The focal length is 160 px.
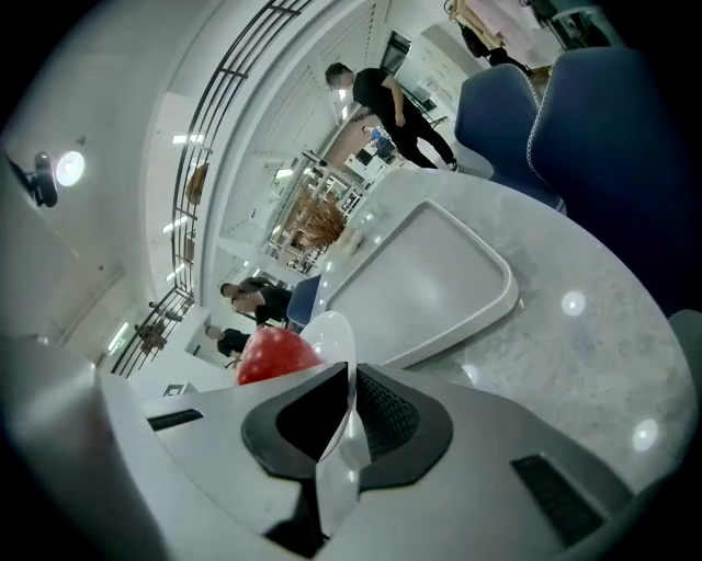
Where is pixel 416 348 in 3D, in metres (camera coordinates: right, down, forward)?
(0.065, 0.068, 0.157)

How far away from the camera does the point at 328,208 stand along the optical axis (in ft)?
1.64

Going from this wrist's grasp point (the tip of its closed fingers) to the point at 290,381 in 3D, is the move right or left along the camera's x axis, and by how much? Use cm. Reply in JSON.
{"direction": "left", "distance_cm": 2.7}

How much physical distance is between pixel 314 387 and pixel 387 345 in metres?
0.18

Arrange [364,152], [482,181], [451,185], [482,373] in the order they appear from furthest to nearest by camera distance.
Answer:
[364,152], [451,185], [482,181], [482,373]

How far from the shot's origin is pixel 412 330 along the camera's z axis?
0.21m

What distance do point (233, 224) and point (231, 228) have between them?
0.390ft

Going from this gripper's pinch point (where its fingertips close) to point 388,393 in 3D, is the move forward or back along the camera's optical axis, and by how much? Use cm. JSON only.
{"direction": "back", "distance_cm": 3.5}

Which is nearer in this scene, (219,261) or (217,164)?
(217,164)

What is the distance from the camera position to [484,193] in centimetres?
19.5

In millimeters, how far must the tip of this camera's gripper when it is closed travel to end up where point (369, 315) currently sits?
201

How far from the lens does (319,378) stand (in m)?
0.08

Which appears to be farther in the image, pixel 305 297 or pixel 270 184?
pixel 270 184

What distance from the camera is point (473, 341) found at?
0.13m

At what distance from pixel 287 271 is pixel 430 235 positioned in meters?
3.02

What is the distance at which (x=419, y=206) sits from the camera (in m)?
0.30

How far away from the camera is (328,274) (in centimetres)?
76.7

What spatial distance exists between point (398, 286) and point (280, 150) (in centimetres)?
418.1

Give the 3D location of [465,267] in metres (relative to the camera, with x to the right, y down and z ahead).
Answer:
(0.135, -0.018, 0.175)

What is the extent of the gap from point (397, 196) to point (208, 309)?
512.0 cm

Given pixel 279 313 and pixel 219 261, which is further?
pixel 219 261

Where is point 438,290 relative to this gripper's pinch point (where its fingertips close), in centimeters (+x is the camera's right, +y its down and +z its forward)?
(11.6, -4.3, 9.1)

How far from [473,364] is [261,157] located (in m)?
3.68

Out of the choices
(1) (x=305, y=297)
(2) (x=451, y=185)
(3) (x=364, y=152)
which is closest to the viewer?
(2) (x=451, y=185)

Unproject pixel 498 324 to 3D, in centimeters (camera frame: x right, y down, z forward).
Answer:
(12.9, 3.7, 11.7)

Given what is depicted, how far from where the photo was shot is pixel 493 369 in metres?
0.10

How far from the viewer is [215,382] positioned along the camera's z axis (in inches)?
69.65
